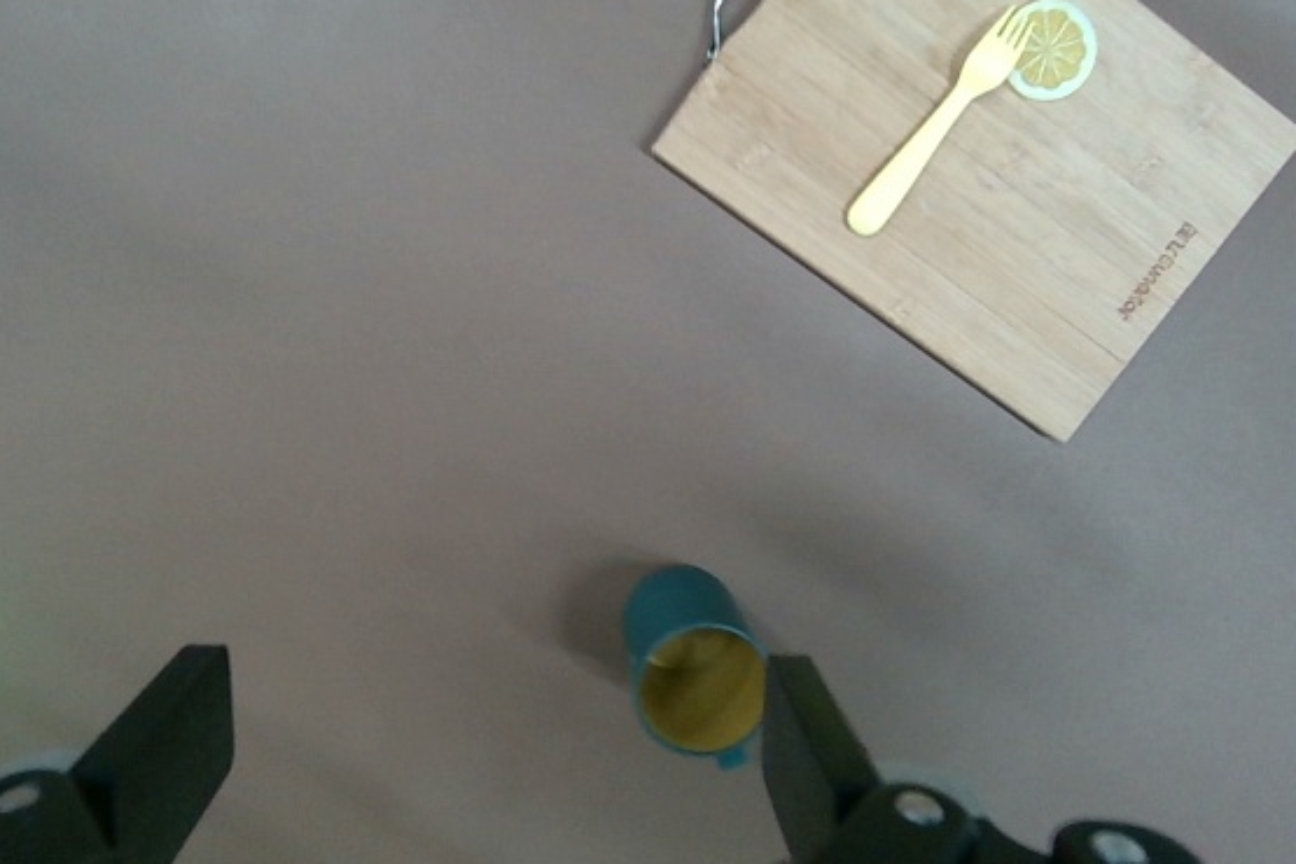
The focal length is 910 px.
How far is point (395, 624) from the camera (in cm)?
60.6
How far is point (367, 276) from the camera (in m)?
0.570
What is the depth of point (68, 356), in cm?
57.3
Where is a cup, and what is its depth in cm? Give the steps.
Pixel: (697, 652)
Endpoints: (694, 568), (694, 755)
Apparent size = 755 − 568 = 187 px
Physical size ≈ 11.3 cm
Depth = focal length × physical size ÷ apparent size = 910 × 11.3 ÷ 187 = 55.0 cm
